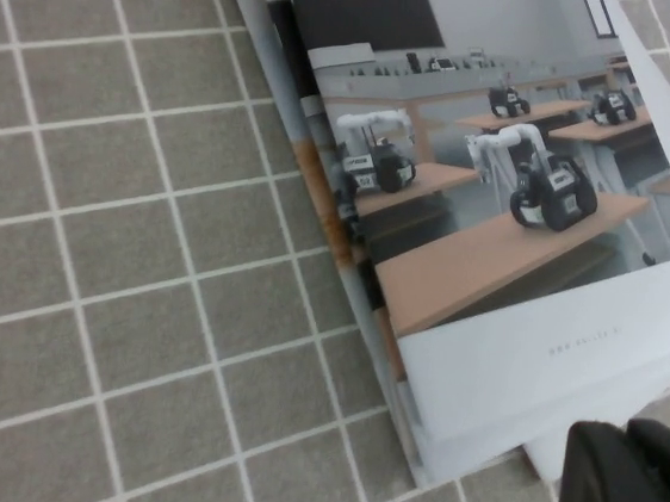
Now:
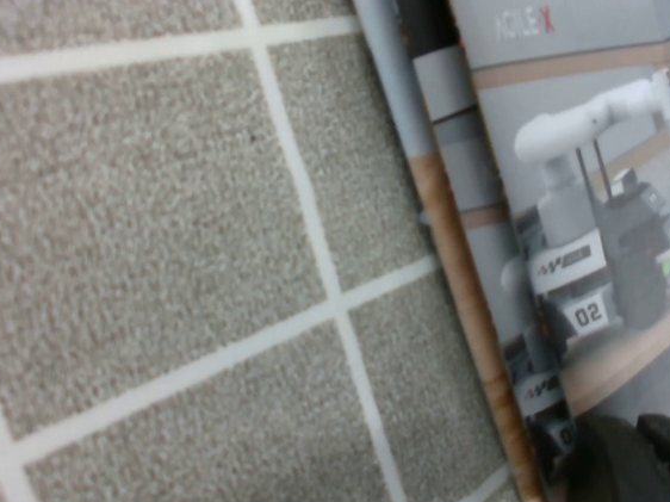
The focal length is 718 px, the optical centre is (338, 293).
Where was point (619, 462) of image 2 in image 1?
on the gripper
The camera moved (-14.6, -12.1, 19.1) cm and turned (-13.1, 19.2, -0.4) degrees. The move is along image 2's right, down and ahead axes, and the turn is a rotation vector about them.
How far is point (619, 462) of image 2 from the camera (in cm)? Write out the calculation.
Same point in image 1: it moves with the camera, so can't triangulate
Estimated depth ≈ 9.4 cm
